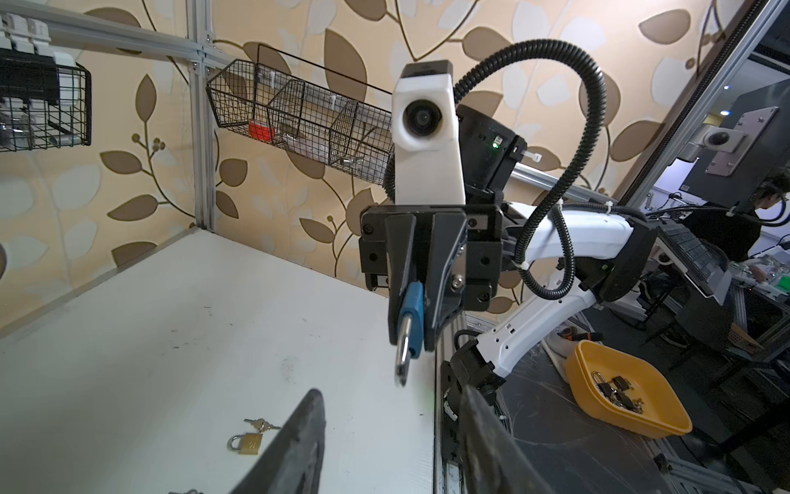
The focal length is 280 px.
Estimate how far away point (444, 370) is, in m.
0.615
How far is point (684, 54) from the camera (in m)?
0.524
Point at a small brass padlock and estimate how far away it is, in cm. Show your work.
Location: (251, 439)
Opposite edges: (227, 443), (260, 443)
Size in pixels = 260 - 227 = 33 px
Actual size ≈ 4.6 cm
Distance from the camera = focal length · actual size / size in pixels = 280 · 4.6 / 33 = 39.0 cm
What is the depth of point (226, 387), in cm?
45.9
